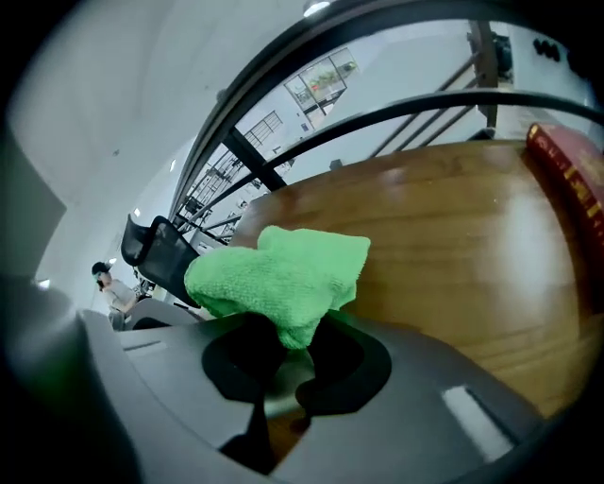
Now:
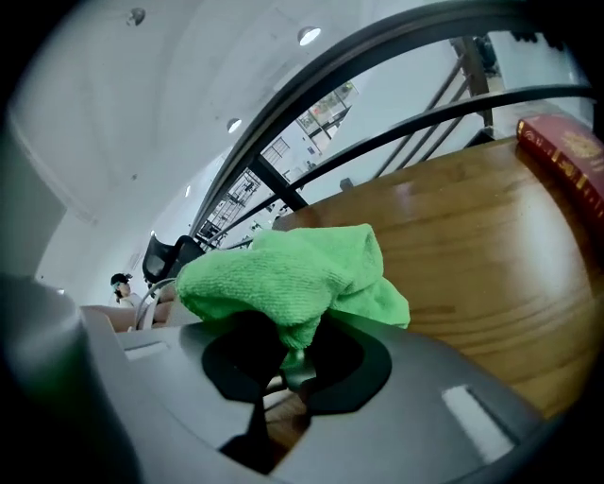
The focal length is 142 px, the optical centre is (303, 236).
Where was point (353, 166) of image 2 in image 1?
[345, 147]
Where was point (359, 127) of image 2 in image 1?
[355, 101]
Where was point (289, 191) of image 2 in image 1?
[266, 169]
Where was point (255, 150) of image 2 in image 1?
[229, 123]
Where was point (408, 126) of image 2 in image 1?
[405, 105]
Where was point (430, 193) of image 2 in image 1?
[422, 184]
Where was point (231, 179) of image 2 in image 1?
[206, 154]
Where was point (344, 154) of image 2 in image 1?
[329, 130]
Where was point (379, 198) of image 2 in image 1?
[362, 183]
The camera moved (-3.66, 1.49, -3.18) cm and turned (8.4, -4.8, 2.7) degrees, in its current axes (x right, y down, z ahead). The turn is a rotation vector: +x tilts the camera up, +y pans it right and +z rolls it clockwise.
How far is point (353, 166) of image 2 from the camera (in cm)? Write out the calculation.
Same point in image 1: (345, 147)
Lens distortion: too large to triangulate
Depth ≈ 170.2 cm
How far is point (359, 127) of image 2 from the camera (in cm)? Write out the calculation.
Same point in image 1: (355, 101)
Lens distortion: too large to triangulate
Depth ≈ 130.2 cm
